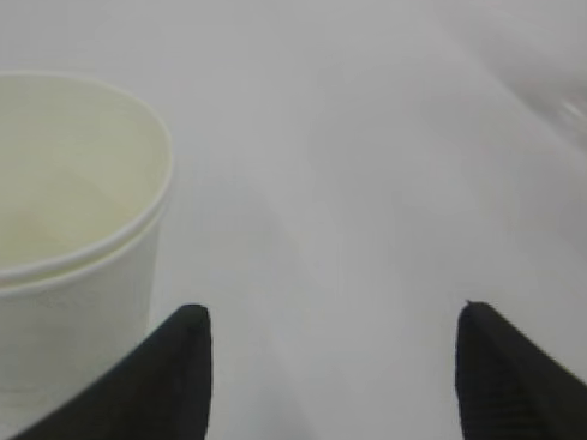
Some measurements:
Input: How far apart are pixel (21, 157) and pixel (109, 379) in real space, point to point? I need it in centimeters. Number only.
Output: 11.1
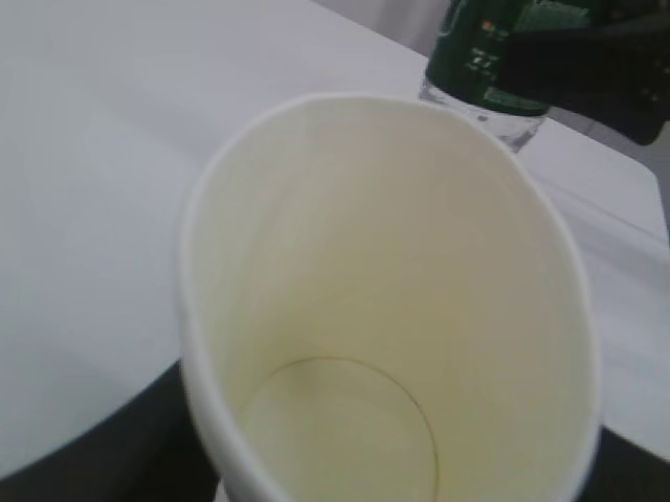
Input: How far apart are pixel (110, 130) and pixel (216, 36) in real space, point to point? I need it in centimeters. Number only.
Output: 19.3
